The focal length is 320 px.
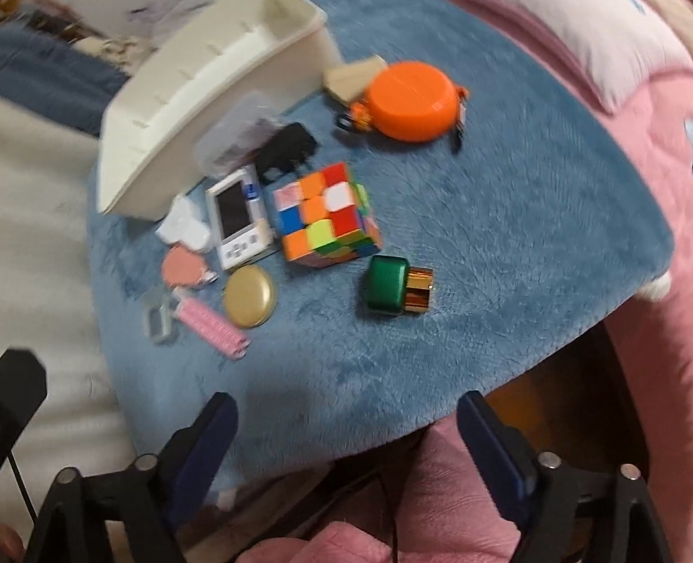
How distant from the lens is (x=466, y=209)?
21.5 centimetres

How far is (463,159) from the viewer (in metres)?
0.221

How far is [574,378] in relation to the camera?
2.274 ft

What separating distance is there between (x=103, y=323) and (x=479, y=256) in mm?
485

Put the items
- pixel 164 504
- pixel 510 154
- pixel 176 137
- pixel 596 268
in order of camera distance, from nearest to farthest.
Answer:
1. pixel 164 504
2. pixel 596 268
3. pixel 510 154
4. pixel 176 137

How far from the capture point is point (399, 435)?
0.206 m

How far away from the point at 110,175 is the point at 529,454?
435 millimetres

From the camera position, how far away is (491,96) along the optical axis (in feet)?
0.718

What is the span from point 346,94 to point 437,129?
0.301 ft

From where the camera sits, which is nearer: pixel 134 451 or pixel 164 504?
pixel 164 504

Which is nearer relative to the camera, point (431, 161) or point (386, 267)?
point (386, 267)

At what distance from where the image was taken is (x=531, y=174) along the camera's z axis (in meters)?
0.201

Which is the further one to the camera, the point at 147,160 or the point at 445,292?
the point at 147,160

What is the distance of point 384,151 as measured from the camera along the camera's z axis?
0.805 feet

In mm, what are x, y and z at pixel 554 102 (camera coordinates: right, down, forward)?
(179, -161, 198)

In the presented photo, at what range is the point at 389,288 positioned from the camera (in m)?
0.203

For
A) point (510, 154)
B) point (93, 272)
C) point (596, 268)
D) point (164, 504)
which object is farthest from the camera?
point (93, 272)

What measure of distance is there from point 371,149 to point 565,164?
6.33 inches

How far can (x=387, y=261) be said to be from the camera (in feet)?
0.677

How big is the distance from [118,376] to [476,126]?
50.1cm

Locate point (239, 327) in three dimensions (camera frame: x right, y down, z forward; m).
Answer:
(-0.094, 0.040, 0.266)

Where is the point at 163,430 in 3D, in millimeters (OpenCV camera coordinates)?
(-211, 166, 288)

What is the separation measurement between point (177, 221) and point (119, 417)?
319 mm
